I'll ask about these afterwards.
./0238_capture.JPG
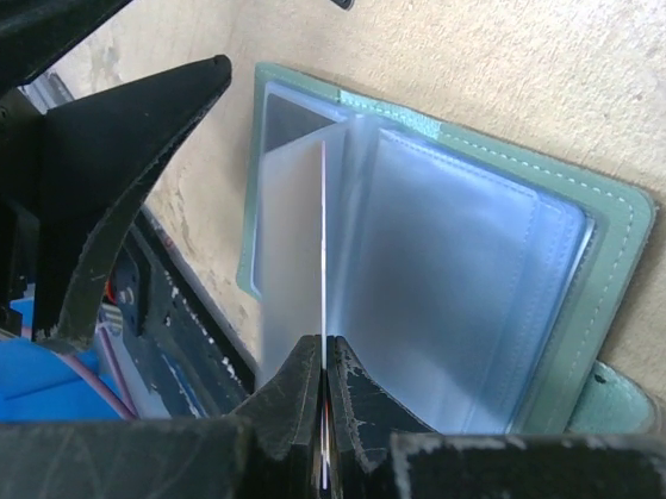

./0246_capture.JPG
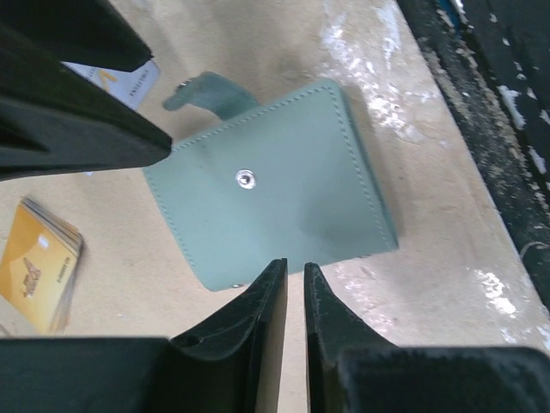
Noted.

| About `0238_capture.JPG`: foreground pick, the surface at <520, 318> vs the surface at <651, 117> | The surface at <651, 117> |
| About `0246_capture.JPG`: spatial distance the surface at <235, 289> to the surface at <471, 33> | 0.169m |
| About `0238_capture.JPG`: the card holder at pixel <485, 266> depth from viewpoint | 0.134m |
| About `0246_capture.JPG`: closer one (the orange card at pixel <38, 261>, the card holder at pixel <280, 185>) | The card holder |
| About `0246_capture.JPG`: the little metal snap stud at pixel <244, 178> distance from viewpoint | 0.171m |
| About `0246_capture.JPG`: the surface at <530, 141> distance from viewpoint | 0.131m |
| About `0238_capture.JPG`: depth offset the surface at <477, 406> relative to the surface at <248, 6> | -0.071m |
